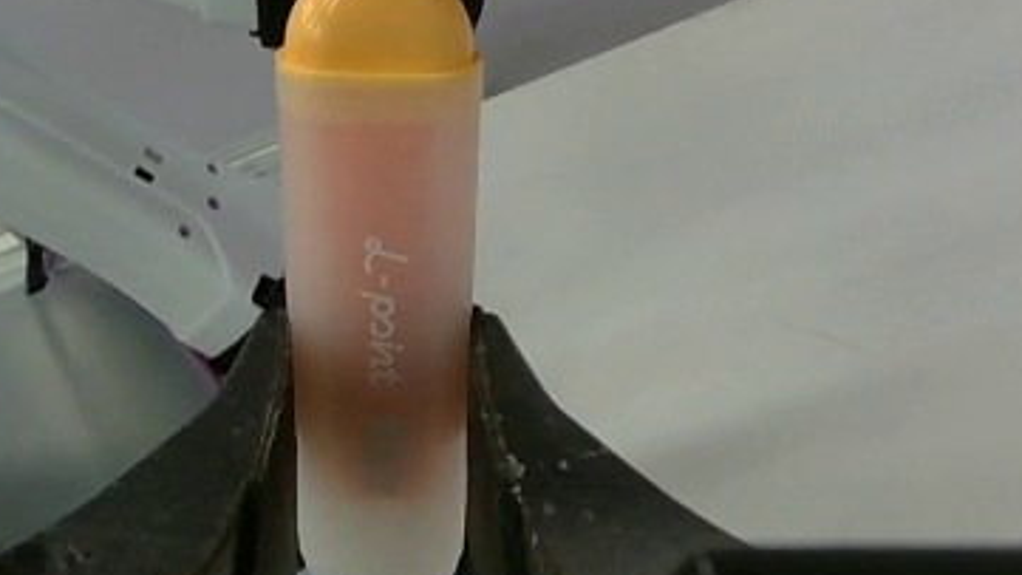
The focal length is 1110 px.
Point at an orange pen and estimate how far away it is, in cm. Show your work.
Position in the image: (380, 72)
Edges: (284, 208), (474, 208)
Size in pixels = 474 - 284 = 190 px
Actual size ~ 2.2 cm
Depth = focal length * actual size / size in pixels = 1110 * 2.2 / 190 = 12.9 cm
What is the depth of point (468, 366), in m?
0.142
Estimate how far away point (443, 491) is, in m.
0.148
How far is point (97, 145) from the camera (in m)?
0.416
